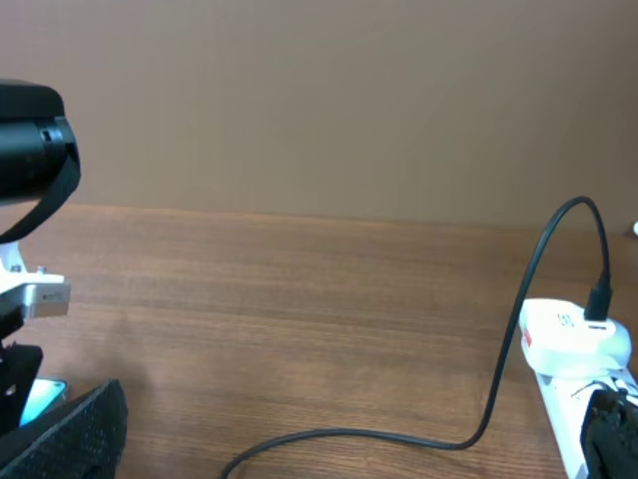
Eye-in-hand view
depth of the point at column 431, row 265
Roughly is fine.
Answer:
approx. 53 cm
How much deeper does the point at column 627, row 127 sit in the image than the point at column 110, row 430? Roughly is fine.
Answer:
approx. 45 cm
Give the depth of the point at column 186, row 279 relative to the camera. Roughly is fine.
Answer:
approx. 50 cm
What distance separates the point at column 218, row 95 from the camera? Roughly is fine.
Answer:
approx. 60 cm
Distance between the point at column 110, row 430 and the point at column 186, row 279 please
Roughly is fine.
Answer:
approx. 42 cm
